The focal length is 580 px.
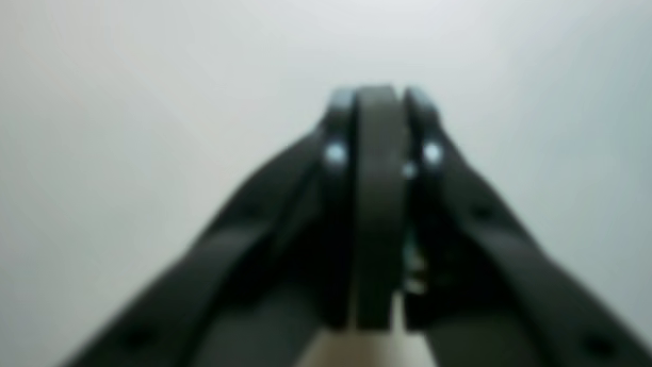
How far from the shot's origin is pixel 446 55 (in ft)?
0.482

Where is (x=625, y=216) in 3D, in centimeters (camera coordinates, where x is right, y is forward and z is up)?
(7.5, 14.0, -0.8)

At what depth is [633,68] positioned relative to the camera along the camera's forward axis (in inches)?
5.56

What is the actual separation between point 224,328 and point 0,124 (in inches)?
4.80

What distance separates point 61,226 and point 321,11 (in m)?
0.089

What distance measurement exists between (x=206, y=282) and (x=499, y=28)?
108 millimetres

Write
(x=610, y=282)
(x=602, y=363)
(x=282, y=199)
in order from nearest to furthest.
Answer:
(x=602, y=363) → (x=282, y=199) → (x=610, y=282)

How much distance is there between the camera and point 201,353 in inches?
2.50

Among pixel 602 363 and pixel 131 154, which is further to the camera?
pixel 131 154

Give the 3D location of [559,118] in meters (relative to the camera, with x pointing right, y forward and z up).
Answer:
(0.060, 0.143, 0.017)

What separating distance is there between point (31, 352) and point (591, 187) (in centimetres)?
15.0

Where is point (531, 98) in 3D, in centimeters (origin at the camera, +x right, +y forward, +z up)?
(5.3, 14.4, 2.2)

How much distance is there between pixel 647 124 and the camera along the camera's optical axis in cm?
14.0

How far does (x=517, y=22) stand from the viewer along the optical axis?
0.476 ft

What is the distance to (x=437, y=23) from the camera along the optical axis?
0.484 feet

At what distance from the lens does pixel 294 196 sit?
9.1 cm

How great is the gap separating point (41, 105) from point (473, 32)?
11.6 cm

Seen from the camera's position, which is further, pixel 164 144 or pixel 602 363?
pixel 164 144

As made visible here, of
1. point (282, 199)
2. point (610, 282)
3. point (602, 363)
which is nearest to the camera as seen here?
point (602, 363)

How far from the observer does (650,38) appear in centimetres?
14.1

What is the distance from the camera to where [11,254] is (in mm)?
159

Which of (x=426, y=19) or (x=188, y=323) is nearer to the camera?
(x=188, y=323)
